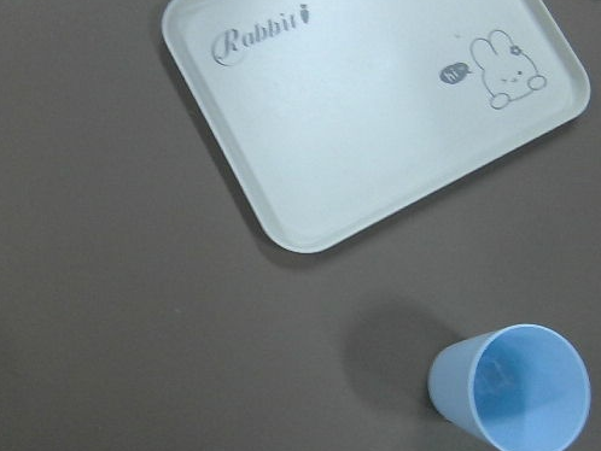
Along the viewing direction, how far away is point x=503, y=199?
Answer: Approximately 17.4 in
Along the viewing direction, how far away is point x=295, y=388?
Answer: Approximately 14.9 in
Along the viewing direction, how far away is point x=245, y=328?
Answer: Approximately 15.0 in
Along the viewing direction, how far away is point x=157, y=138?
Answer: Approximately 15.7 in
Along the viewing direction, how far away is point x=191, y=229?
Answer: Approximately 15.3 in
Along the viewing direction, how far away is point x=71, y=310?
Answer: Approximately 14.3 in
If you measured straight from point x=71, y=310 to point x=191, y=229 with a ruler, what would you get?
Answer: Approximately 3.7 in
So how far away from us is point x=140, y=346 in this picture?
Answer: Approximately 14.4 in
